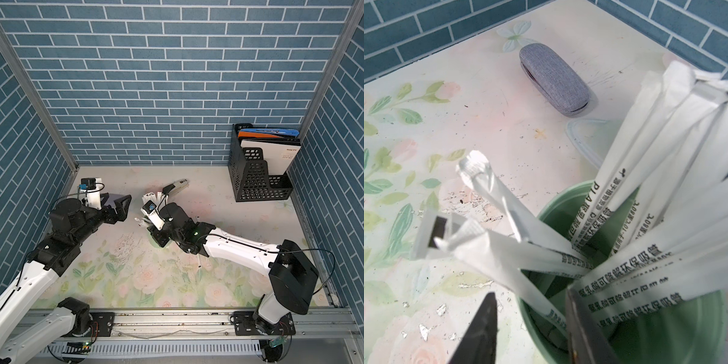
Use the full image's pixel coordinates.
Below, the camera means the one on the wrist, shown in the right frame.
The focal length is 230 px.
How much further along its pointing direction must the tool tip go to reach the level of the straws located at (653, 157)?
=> around 4.7 cm
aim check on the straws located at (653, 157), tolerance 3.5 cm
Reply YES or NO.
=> NO
